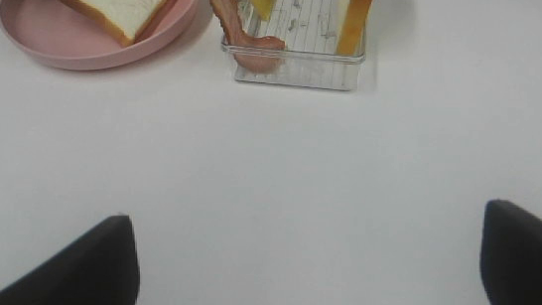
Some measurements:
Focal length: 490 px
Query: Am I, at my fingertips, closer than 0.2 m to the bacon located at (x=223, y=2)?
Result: No.
